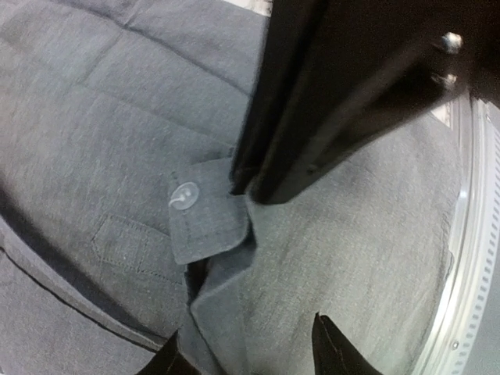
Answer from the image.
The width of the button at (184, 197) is 1.0 cm.
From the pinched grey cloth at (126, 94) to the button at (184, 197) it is 10.8 cm.
